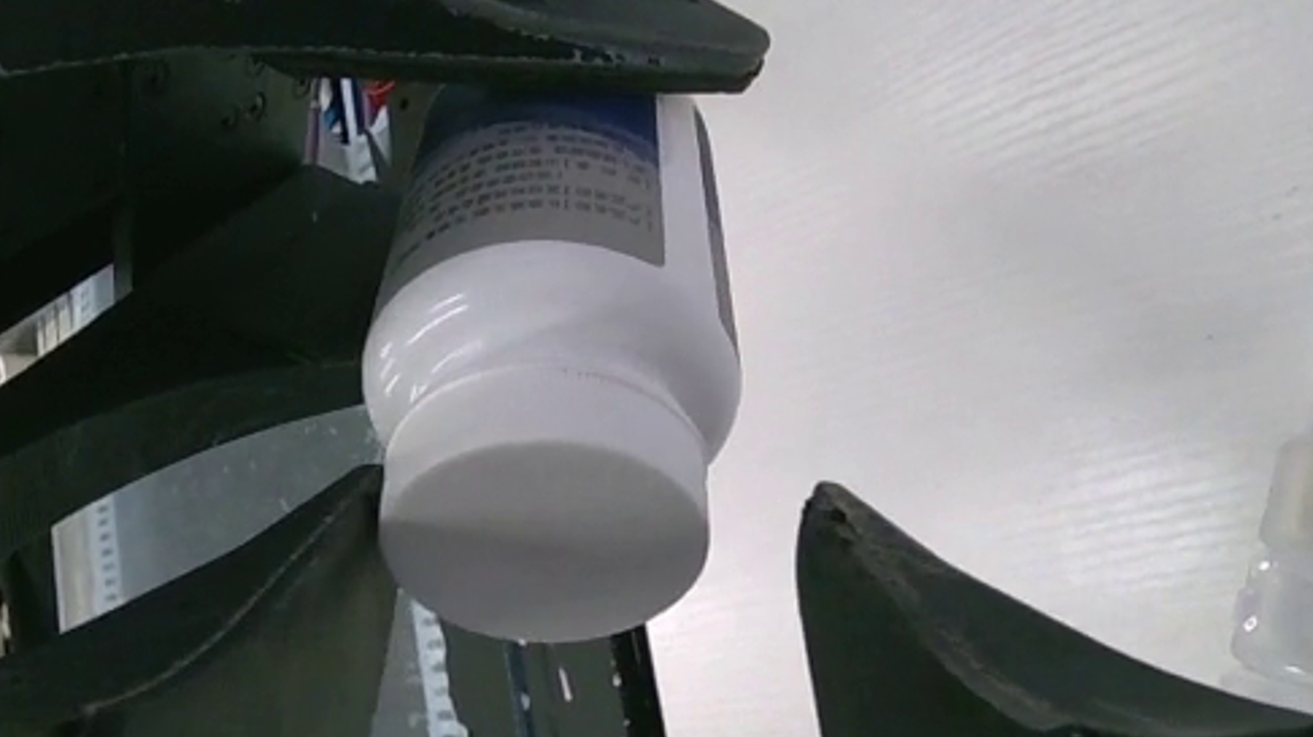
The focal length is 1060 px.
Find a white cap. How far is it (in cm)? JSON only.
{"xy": [547, 487], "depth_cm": 11.6}
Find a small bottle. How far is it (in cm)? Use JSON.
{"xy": [552, 371], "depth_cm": 11.9}
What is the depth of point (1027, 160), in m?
0.31
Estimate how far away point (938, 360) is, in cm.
32.8
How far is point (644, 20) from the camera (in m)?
0.16
